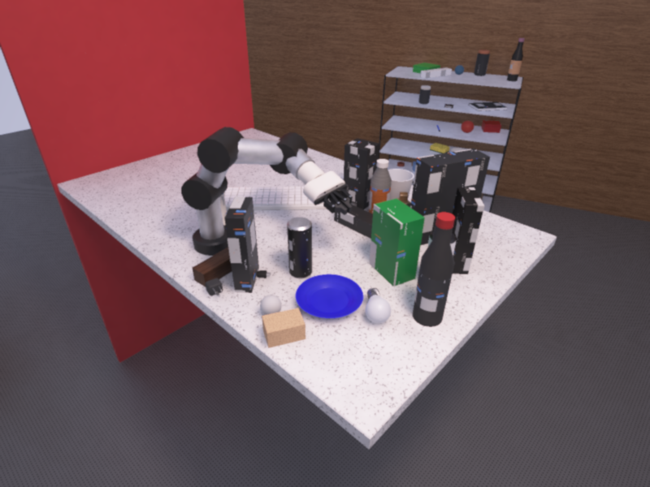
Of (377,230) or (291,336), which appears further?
(377,230)

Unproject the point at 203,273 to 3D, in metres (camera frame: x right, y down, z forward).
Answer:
(-0.260, 0.065, 0.911)

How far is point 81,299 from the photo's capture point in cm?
214.2

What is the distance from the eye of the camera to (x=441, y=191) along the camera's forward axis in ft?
3.313

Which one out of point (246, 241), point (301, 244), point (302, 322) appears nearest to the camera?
point (302, 322)

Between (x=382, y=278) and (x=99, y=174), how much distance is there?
1048 mm

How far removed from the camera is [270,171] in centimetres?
145.6

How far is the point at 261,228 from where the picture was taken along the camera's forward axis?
114.2 cm

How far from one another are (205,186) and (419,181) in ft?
1.616

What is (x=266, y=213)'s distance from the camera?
3.966 feet

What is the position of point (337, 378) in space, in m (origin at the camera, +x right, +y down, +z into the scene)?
(0.022, 0.231, 0.728)

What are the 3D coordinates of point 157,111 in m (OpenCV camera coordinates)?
(-0.594, -0.467, 1.510)

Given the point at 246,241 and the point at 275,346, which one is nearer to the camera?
the point at 275,346

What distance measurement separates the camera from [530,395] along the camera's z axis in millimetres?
1682

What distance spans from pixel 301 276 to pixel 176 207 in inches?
19.91

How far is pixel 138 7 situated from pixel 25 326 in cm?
152.8

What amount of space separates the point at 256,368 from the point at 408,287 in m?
1.060

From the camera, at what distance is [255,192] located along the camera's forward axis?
4.207 ft

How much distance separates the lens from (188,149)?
1.623 meters

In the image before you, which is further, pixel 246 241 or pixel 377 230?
pixel 377 230

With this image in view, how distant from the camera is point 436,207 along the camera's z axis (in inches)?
40.54

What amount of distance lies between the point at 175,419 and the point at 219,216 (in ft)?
3.170

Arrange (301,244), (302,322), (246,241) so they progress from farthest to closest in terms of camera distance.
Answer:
1. (301,244)
2. (246,241)
3. (302,322)
